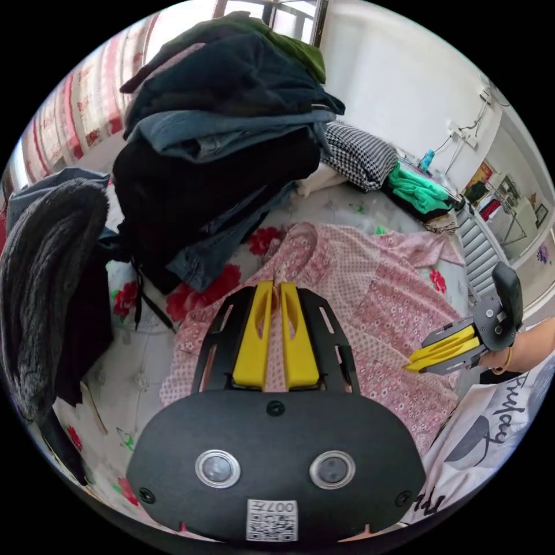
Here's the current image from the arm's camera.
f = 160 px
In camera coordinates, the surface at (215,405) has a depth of 0.044 m.
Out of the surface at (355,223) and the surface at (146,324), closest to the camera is the surface at (146,324).
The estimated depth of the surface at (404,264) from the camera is 0.335 m.
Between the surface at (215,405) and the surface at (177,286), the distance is 0.298 m.
